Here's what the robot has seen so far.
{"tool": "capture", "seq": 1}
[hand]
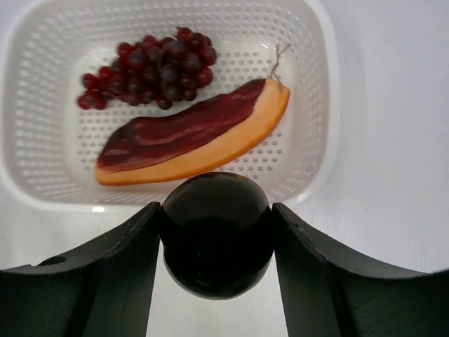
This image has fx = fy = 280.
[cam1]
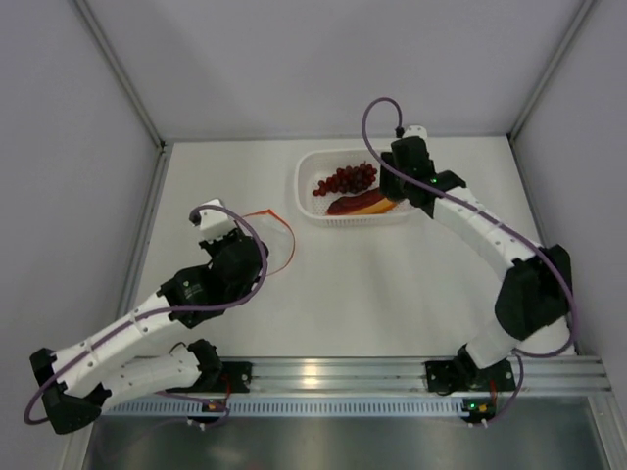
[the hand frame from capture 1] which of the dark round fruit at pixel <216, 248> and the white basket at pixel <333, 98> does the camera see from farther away the white basket
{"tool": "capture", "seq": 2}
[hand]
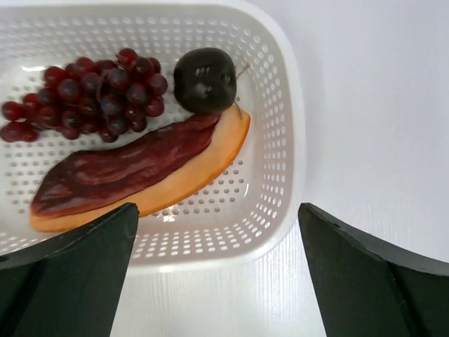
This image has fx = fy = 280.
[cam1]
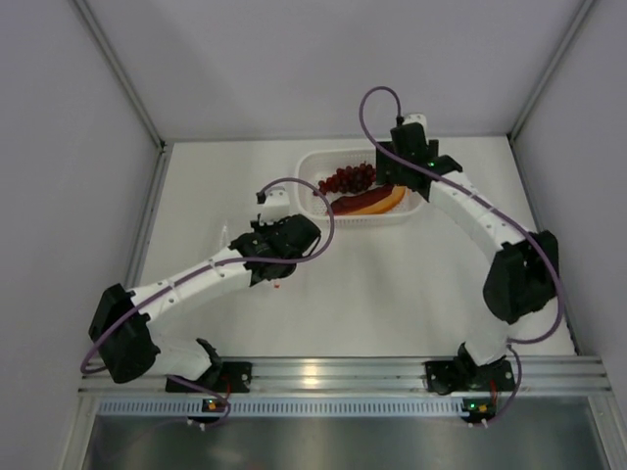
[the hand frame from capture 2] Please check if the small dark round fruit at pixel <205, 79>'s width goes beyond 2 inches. yes
